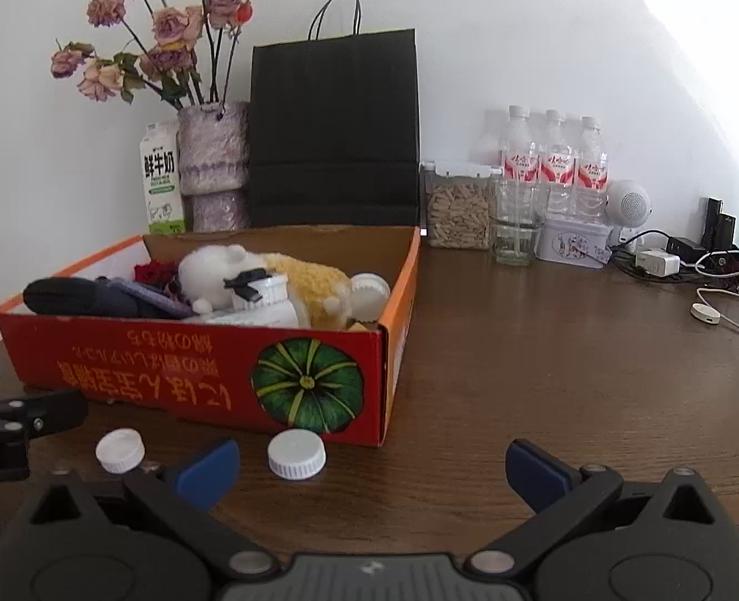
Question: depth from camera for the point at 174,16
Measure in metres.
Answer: 0.418 metres

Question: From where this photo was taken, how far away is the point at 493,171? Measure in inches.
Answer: 21.4 inches

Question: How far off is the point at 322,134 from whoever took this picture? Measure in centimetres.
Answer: 56.4 centimetres

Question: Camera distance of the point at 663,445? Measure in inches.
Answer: 7.7 inches

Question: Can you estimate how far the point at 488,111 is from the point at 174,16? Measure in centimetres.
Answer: 50.1 centimetres

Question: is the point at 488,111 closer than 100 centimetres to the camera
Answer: yes

